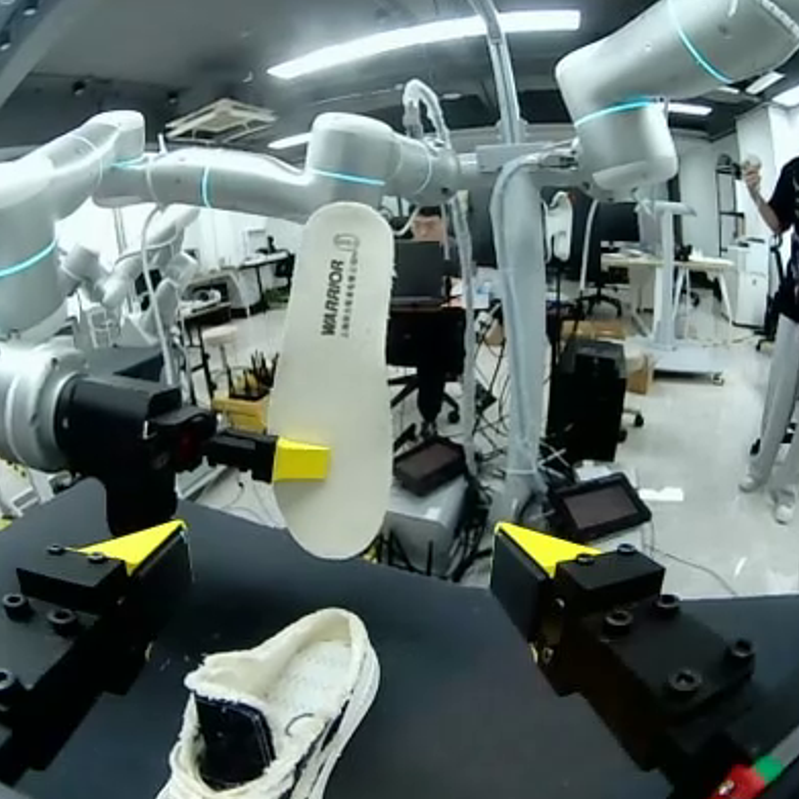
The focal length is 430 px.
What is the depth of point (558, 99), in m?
3.967
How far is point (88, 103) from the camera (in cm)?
356.2
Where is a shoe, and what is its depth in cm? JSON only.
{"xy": [250, 724], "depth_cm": 16.0}
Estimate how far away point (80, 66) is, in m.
2.892
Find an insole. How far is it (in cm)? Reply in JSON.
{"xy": [332, 393], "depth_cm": 28.5}
